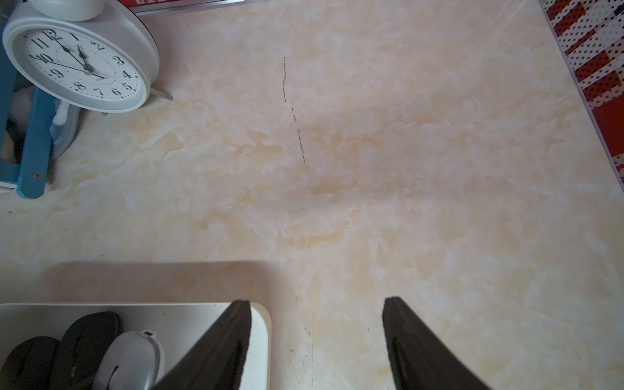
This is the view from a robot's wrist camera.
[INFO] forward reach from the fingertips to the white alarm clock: 0.191 m
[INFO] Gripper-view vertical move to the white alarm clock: up
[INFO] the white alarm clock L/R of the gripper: left
